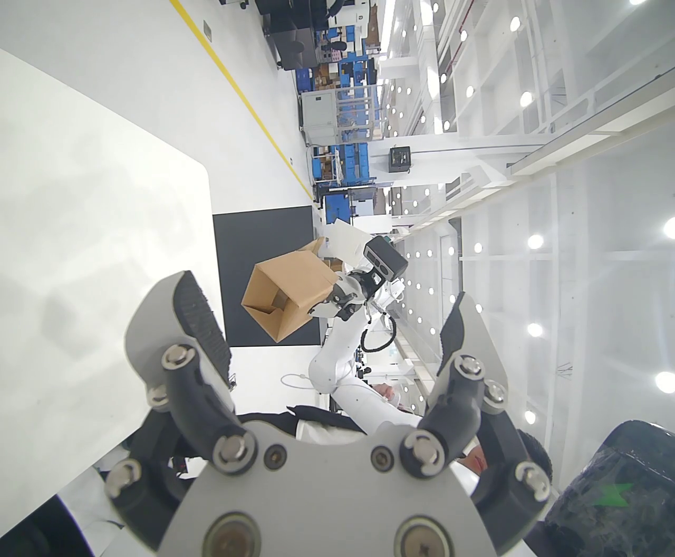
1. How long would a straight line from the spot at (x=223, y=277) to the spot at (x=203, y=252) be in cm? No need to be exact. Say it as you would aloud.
sixty-eight centimetres
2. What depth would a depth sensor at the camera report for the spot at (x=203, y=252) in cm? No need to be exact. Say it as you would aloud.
seventy-one centimetres
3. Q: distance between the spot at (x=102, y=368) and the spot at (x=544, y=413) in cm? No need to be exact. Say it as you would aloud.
five hundred sixty-eight centimetres
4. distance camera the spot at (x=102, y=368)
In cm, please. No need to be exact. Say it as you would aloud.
forty centimetres
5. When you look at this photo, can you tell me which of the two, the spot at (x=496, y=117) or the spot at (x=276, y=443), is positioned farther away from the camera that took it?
the spot at (x=496, y=117)
